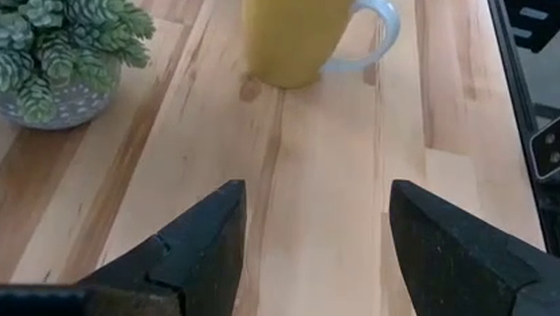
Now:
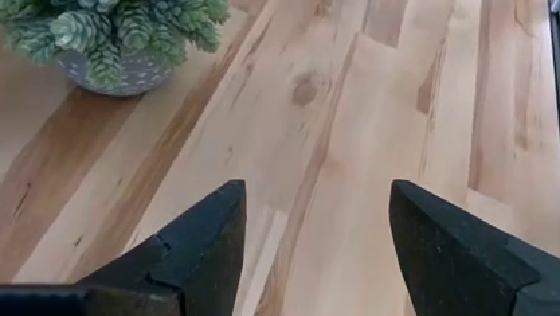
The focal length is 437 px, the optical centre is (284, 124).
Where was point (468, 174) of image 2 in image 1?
[422, 134]
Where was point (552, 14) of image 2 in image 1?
out of view
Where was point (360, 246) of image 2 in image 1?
[327, 224]
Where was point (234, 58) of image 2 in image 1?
[175, 69]
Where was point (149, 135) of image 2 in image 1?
[102, 159]
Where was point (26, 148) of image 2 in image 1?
out of view
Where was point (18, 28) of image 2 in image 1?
out of view
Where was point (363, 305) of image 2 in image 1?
[338, 279]
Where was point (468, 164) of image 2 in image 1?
[421, 125]
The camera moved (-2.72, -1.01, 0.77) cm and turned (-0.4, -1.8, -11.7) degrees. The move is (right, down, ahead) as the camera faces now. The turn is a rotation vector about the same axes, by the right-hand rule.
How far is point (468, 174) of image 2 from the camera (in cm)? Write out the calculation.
In image 1: (422, 134)
Lens distortion: small
Corrected for the turn = (422, 134) rotated by (0.4, 1.8, 11.7) degrees = (432, 161)
Parallax in x = 432 - 468 = -36 px
Pixels from centre = 432 - 284 = 148 px
Depth = (focal length · move right - pixels from centre · move ahead) / parallax = (437 · (-2.72) - 148 · 0.77) / (-36) = (-1188.64 - 113.96) / (-36) = -1302.6 / (-36) = 36.2 cm
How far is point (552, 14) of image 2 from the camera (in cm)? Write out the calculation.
In image 1: out of view, so can't triangulate
Estimated depth ≈ 55.9 cm
